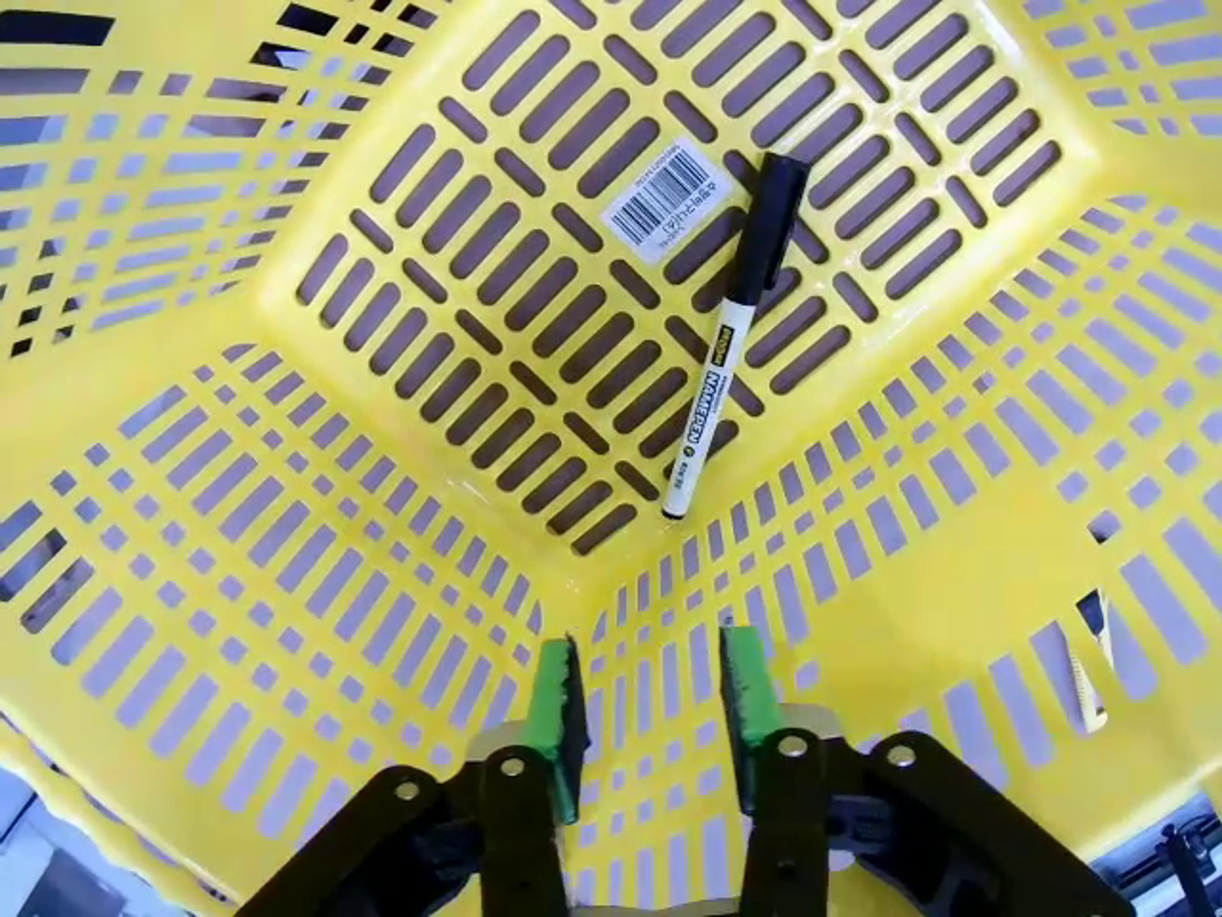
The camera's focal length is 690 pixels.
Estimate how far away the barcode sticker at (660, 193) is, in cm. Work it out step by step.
True size ~ 2.4 cm
Opposite edges: (642, 175), (693, 227)
Size in the image = sqrt((693 - 642)**2 + (227 - 175)**2) = 73 px
Distance from the camera = focal length * true size / size in the image = 690 * 2.4 / 73 = 22.7 cm
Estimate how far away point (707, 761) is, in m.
0.176
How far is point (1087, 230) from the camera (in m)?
0.181
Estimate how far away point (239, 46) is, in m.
0.125
